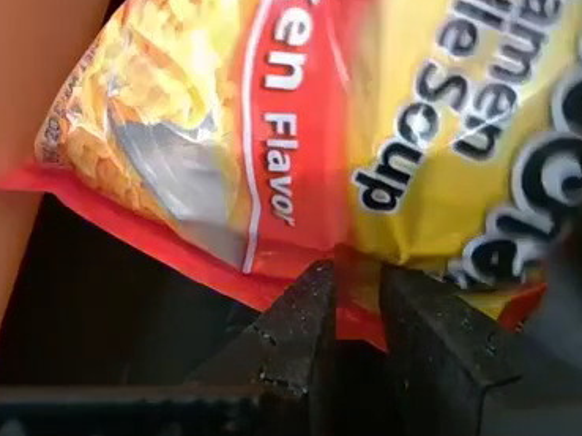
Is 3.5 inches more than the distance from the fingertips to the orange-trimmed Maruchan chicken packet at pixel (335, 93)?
Yes.
